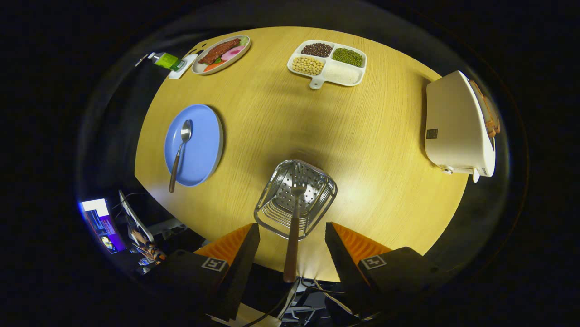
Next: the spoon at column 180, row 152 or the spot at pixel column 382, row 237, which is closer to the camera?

The spot at pixel column 382, row 237

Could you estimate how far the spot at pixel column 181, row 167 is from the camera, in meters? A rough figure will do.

Roughly 0.30 m

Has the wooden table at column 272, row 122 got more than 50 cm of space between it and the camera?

No

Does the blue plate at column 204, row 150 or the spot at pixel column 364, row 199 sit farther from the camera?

The blue plate at column 204, row 150

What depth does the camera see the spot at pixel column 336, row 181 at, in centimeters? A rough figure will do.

Roughly 25 cm

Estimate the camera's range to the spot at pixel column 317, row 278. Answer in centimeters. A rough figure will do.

Roughly 26 cm

